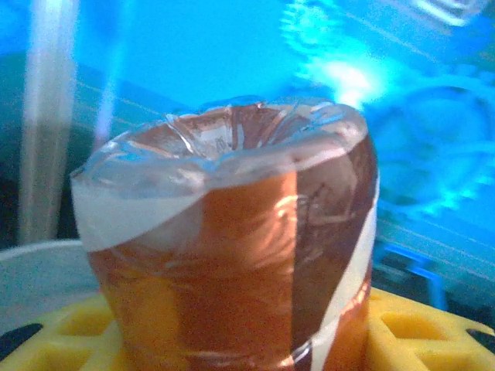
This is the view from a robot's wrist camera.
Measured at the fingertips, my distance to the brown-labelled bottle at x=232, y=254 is 48 millimetres.
